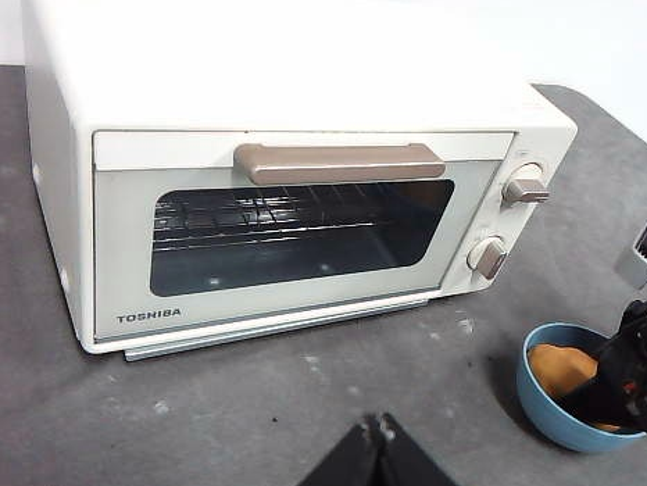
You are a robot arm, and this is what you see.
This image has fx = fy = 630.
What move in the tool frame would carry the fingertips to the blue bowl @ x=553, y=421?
138 mm to the right, 186 mm down, 328 mm forward
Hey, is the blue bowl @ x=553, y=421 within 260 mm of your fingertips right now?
no
